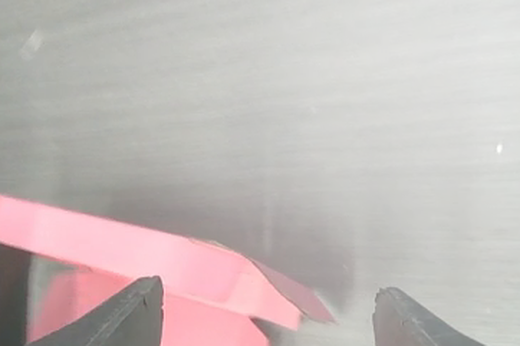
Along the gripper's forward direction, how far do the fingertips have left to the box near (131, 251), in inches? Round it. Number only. 3
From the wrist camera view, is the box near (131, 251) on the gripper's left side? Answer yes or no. yes
